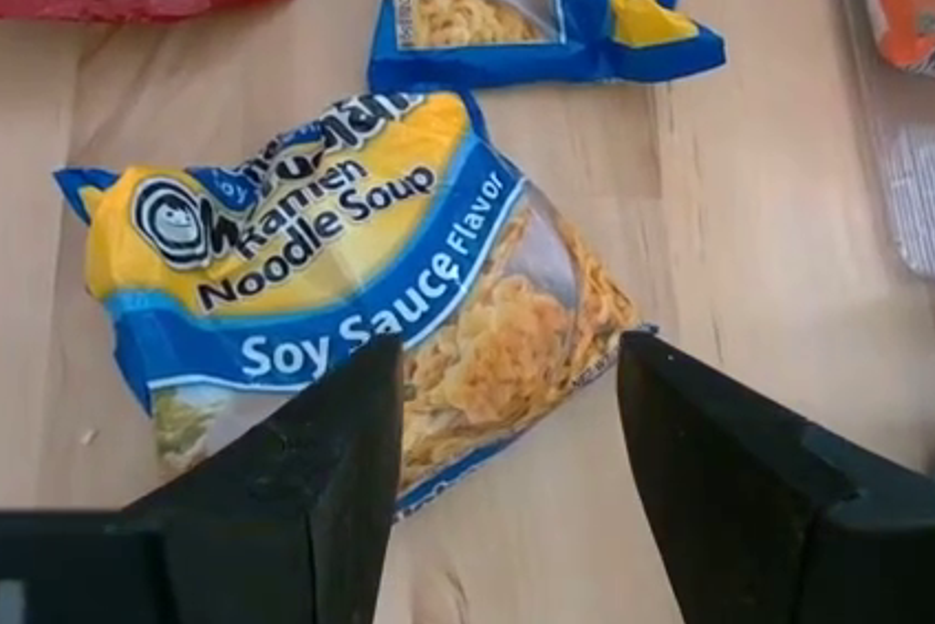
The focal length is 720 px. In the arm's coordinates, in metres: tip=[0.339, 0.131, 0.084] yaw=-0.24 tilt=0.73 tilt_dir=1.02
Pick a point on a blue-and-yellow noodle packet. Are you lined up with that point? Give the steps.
Blue-and-yellow noodle packet: pixel (375, 230)
Going straight down, the gripper lands at: (434, 397)
Error right in the image ≈ -0.015 m
Error up in the image ≈ 0.037 m
Image right, in the arm's axes = (cos(yaw), sin(yaw)) = (cos(-0.24), sin(-0.24)) = (0.971, -0.238)
Image up, in the arm's axes = (-sin(yaw), cos(yaw)) = (0.238, 0.971)
Move = error right × image right + error up × image up = -0.015 × (0.971, -0.238) + 0.037 × (0.238, 0.971) = (-0.006, 0.039) m
New position = tip + move = (0.339, 0.131) + (-0.006, 0.039) = (0.333, 0.170) m
Distance to move = √((-0.006)² + 0.039²) = 0.039 m
Lined up (within 0.02 m)? 0.039 ≥ 0.02, so no
